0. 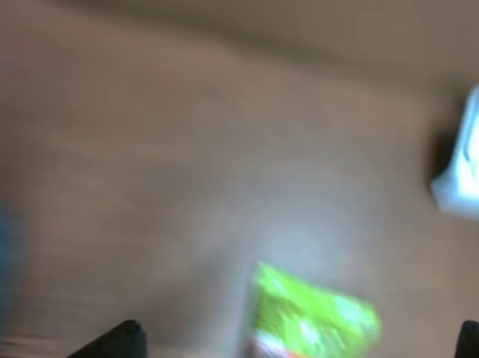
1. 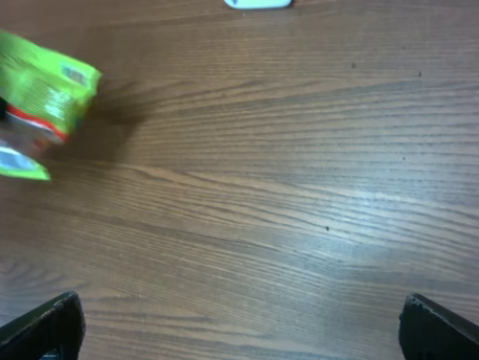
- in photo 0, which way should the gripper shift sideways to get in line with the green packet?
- right
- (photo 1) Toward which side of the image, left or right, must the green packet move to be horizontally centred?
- right
